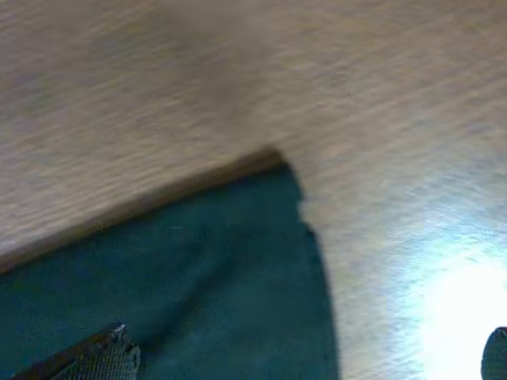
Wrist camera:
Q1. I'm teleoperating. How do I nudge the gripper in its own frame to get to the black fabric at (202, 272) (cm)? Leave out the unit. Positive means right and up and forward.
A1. [-5.3, -3.6, 8.4]

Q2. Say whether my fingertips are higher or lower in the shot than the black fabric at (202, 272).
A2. lower

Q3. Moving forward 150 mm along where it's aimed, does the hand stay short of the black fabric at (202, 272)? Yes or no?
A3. no

